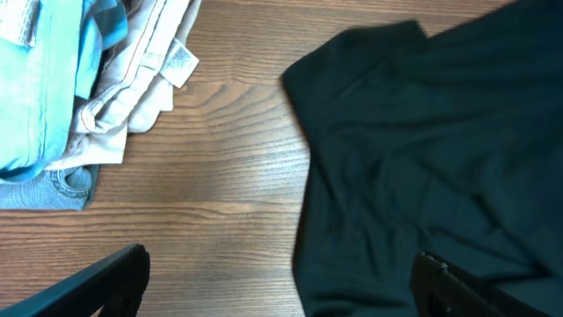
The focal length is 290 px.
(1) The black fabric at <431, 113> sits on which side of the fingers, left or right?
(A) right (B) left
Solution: (A)
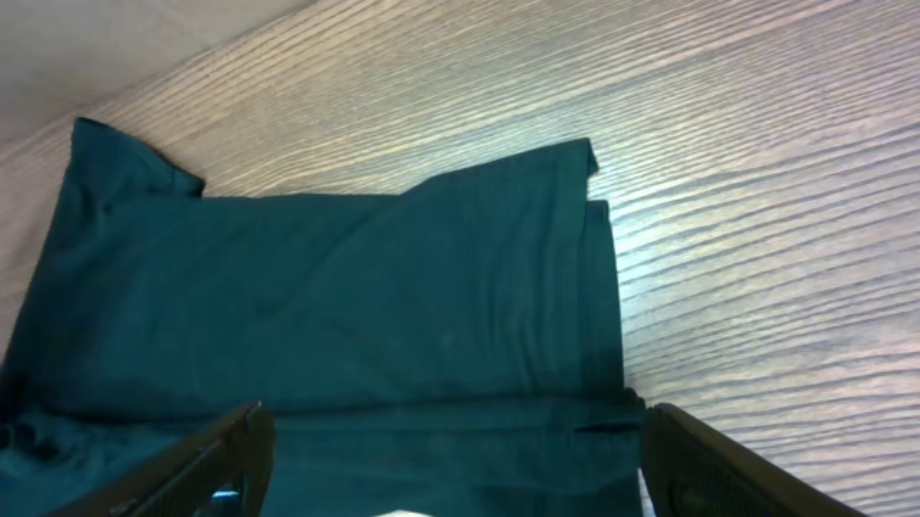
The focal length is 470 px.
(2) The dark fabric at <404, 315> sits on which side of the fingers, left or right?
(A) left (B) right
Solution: (A)
